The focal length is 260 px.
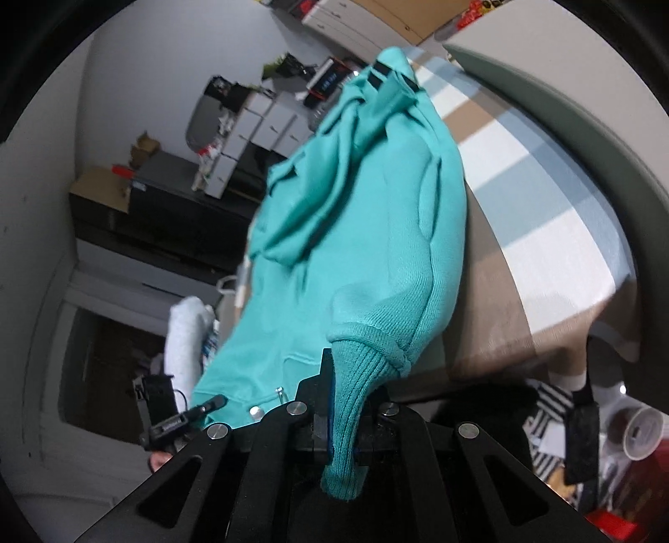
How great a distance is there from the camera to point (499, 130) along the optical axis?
6.44 inches

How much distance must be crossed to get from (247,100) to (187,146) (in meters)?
0.87

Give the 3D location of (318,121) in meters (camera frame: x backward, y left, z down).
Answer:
(-1.158, 0.127, -0.887)

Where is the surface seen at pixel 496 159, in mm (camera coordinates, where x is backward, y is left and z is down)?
(-163, -125, -105)

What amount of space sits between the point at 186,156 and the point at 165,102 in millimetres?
566

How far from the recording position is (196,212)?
1744 millimetres

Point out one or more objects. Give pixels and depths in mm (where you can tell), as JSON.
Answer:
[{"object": "dark cabinet", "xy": [167, 201], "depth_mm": 1580}, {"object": "bed", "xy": [544, 234], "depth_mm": 123}, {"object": "cup", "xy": [642, 426]}]

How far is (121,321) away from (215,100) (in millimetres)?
2486

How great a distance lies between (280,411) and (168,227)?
7.754ft

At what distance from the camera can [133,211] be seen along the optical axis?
5.134 ft

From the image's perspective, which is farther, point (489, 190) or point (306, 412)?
point (489, 190)

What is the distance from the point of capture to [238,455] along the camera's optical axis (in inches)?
2.44

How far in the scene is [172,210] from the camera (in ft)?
5.50

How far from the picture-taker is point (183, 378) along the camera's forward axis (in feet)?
1.46

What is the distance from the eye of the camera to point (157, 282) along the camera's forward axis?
2.37 meters

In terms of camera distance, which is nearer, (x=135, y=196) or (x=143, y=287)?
(x=135, y=196)

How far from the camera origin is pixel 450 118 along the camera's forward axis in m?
0.22

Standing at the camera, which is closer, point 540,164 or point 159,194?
point 540,164
